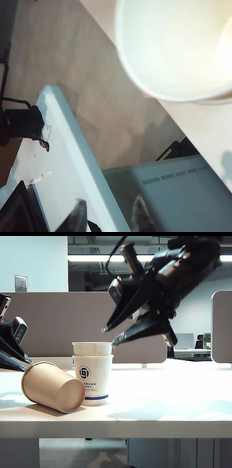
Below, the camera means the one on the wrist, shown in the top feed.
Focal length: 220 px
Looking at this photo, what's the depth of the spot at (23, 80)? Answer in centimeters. 279.7 centimeters.
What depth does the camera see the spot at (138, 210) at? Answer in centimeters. 8.6 centimeters.
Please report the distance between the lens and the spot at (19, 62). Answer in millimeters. 2872 millimeters.
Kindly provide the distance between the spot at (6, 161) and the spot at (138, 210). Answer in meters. 1.788 meters.
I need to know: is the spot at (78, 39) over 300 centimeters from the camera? No.
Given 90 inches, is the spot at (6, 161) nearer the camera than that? Yes.
